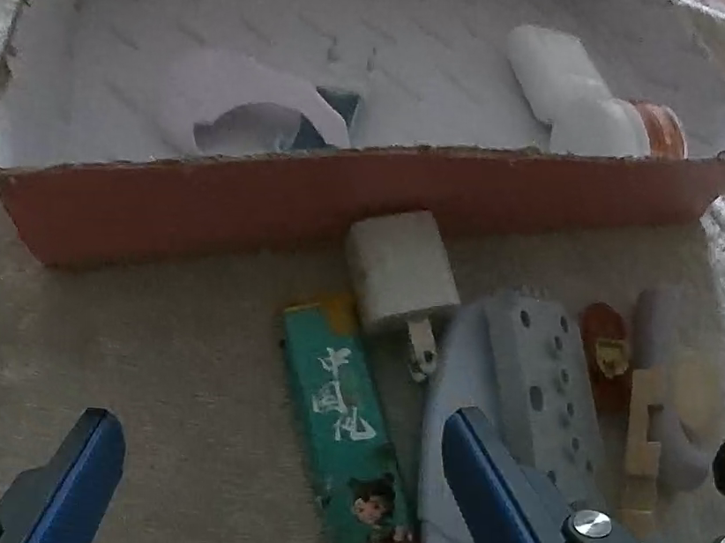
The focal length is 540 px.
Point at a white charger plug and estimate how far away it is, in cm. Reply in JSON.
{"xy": [399, 271], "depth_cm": 14.2}
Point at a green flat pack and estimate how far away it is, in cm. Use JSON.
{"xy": [347, 421], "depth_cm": 13.5}
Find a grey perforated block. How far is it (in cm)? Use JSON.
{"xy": [540, 376], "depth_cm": 13.6}
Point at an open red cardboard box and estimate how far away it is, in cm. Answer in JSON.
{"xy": [373, 202], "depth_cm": 14.4}
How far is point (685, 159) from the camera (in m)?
0.144
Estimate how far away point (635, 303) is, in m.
0.173
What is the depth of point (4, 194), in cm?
11.9
